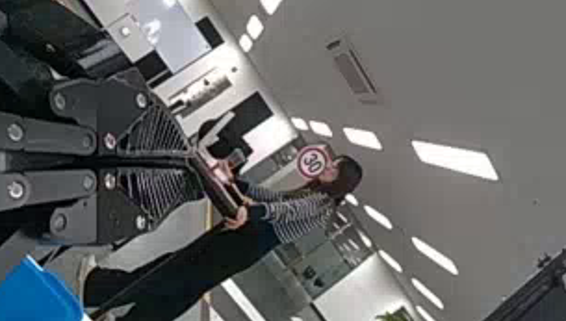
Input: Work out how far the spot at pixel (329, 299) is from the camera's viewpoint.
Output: ~7264mm
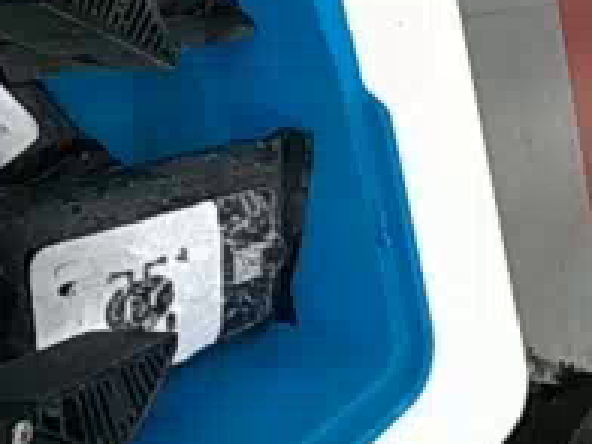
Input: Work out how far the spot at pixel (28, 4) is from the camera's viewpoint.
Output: ~136mm
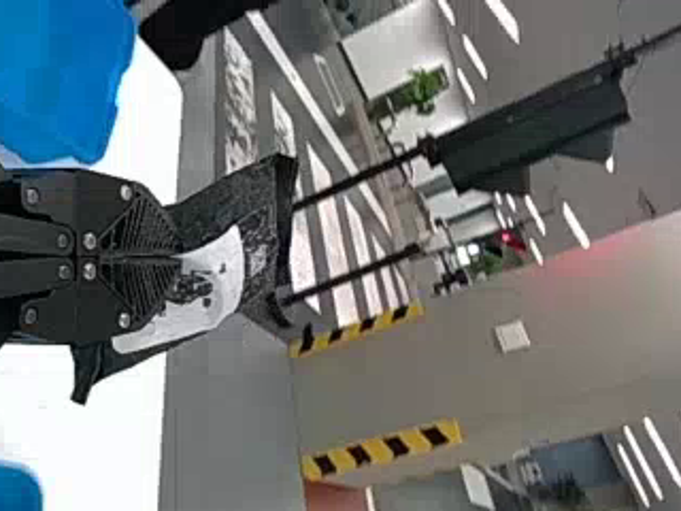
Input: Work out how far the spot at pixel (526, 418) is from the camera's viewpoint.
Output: ~1952mm
